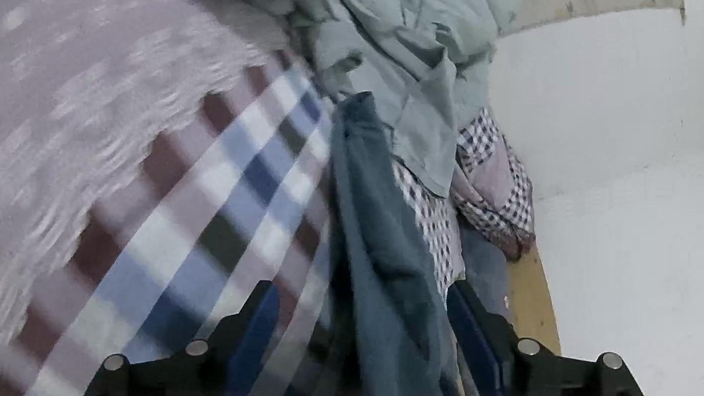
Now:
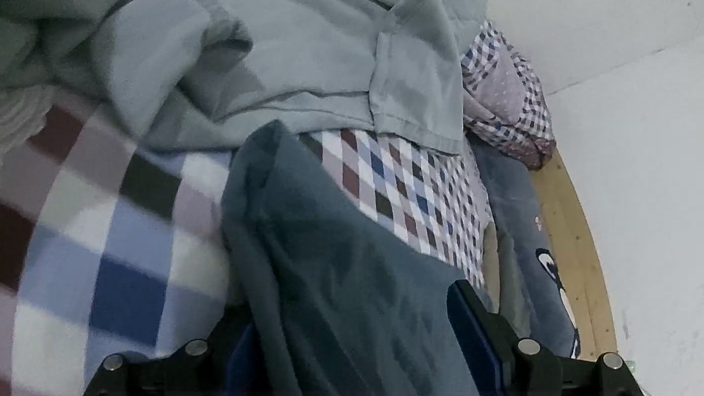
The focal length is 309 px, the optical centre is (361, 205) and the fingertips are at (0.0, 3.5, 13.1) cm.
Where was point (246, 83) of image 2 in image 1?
[347, 81]
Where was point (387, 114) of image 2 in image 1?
[402, 146]
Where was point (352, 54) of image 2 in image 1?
[391, 102]
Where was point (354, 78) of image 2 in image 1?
[388, 116]
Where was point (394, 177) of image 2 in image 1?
[398, 184]
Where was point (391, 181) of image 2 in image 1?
[397, 184]
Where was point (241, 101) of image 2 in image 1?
[344, 88]
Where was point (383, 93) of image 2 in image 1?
[402, 133]
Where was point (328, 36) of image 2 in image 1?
[380, 87]
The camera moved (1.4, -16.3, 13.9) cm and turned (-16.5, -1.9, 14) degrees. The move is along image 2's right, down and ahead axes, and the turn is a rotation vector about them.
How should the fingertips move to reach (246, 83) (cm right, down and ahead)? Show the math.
Match in image 1: (347, 81)
Lens distortion: large, but it mostly cancels out here
Corrected for the turn = (347, 81) rotated by (16.5, 1.9, -14) degrees = (309, -30)
Parallax in y = -30 - 83 = -113 px
Pixels from centre = -30 - 205 = -235 px
Depth = (focal length × move down - pixels from centre × move ahead) / parallax = (309 × (-16.3) - (-235) × 13.9) / (-113) = (-5036.7 - (-3266.5)) / (-113) = -1770.2 / (-113) = 15.7 cm
Right of the camera ≈ -6.5 cm
Down from the camera ≈ -7.0 cm
Offset = (right, down, depth) - fingertips = (-6.5, -7.0, 15.7) - (0.0, 3.5, 13.1) = (-6.5, -10.5, 2.6) cm
Between the fingers? no
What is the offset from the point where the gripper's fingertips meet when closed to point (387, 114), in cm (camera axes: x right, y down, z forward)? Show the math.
Match in image 1: (402, 146)
Lens distortion: small
Corrected for the turn = (402, 146) rotated by (16.5, 1.9, -14) degrees = (389, 35)
Parallax in y = 35 - 114 = -79 px
Pixels from centre = 35 - 205 = -170 px
Depth = (focal length × move down - pixels from centre × move ahead) / parallax = (309 × (-16.3) - (-170) × 13.9) / (-79) = (-5036.7 - (-2363)) / (-79) = -2673.7 / (-79) = 33.8 cm
Right of the camera ≈ 3.0 cm
Down from the camera ≈ -10.4 cm
Offset = (right, down, depth) - fingertips = (3.0, -10.4, 33.8) - (0.0, 3.5, 13.1) = (3.0, -13.9, 20.7) cm
Between the fingers? no
